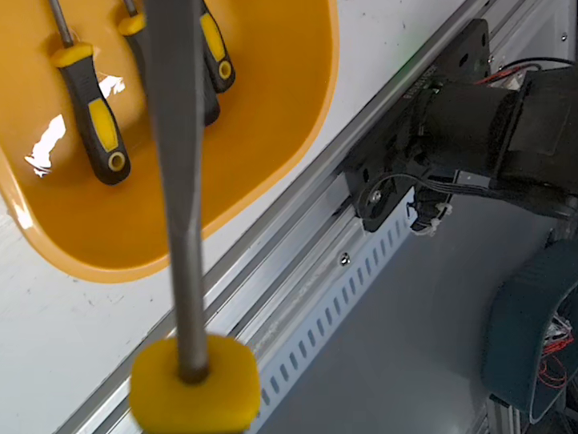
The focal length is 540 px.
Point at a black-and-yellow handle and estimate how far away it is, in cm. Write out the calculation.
Pixel: (73, 60)
Endpoints: (69, 46), (119, 181)
Size in the image = √((119 − 69)² + (181 − 46)²) = 144 px
Physical size ≈ 6.0 cm
Distance = focal length × physical size / size in the image = 540 × 6.0 / 144 = 22.5 cm
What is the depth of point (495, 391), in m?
0.654
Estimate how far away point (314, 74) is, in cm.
25.6
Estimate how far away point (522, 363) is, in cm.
59.9
